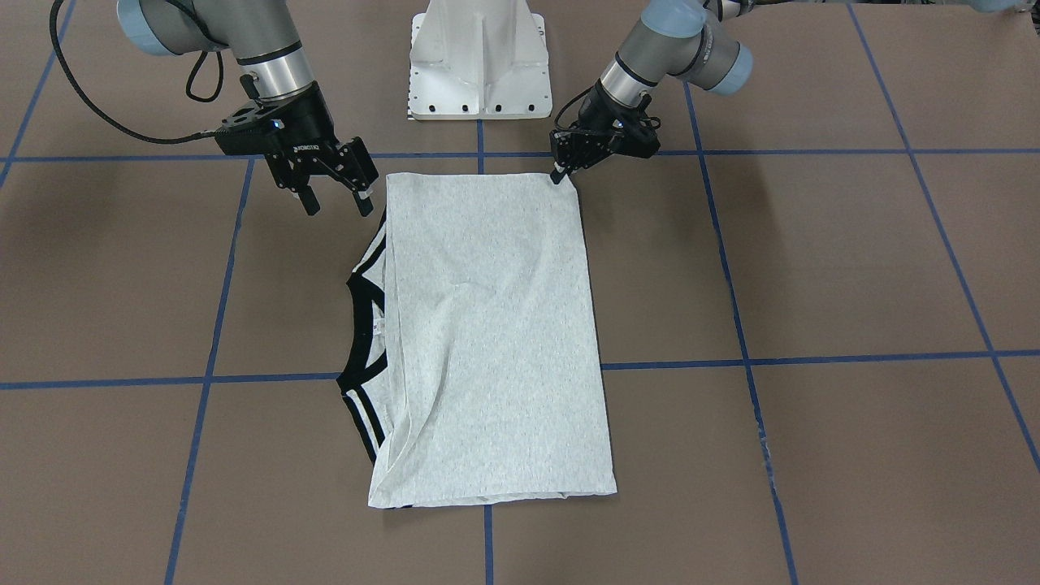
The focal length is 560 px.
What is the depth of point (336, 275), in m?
0.888
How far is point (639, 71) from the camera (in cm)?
77.6
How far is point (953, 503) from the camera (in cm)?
78.3
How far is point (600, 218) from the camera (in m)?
0.958
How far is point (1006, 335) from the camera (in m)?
0.894
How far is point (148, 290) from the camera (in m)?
0.865
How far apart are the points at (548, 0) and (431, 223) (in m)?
0.592
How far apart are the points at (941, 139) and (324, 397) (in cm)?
120.2
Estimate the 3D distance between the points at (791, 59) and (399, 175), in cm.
82.2
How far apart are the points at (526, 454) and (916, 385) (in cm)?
60.3
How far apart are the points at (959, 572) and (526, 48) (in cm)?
105.2
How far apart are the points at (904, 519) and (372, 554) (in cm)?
72.3
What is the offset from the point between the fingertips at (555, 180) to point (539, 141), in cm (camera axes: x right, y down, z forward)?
-2.6, -8.2, 5.6
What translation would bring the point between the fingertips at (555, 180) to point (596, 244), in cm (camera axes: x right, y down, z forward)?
6.7, 11.1, -2.6
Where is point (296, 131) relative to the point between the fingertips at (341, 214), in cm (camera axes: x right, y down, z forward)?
-1.7, -8.1, -11.4
